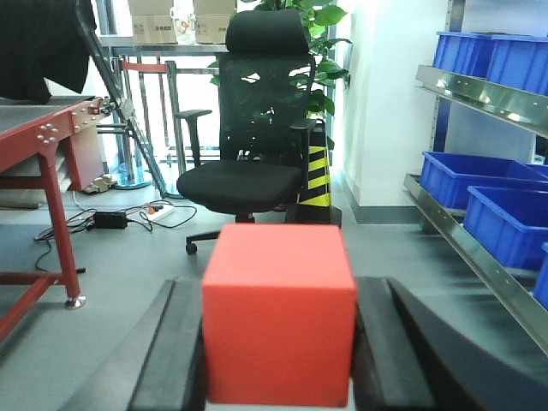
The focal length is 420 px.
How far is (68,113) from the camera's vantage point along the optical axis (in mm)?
1659

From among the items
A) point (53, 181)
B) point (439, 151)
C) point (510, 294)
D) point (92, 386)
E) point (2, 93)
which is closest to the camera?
point (92, 386)

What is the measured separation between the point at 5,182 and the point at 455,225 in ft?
5.473

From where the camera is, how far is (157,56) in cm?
296.0

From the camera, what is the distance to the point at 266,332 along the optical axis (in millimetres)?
85

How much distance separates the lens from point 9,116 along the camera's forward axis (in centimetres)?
153.0

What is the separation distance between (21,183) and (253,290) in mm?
1717

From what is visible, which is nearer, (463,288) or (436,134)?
(463,288)

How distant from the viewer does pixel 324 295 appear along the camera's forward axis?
0.083m

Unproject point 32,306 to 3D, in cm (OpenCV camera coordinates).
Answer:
(-98.8, 47.3, 174.2)

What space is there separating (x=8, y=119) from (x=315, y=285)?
5.594 feet

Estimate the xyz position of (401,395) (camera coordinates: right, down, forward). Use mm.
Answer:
(21, 34, 71)

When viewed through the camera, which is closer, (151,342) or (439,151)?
(151,342)

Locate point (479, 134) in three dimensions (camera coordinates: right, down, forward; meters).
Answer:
(1.041, -0.285, 2.169)

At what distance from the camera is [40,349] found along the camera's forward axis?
4.946 feet

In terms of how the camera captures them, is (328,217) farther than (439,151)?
Yes

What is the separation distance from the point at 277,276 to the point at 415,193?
2.052 meters

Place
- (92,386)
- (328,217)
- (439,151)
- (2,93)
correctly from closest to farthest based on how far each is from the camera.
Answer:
1. (92,386)
2. (2,93)
3. (439,151)
4. (328,217)

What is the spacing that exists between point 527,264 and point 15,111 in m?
1.860

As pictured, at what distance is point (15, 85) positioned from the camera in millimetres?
1721

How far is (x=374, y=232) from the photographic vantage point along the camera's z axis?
230.6 cm

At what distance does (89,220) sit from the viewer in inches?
96.47

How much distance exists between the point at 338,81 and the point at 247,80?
43.25 inches
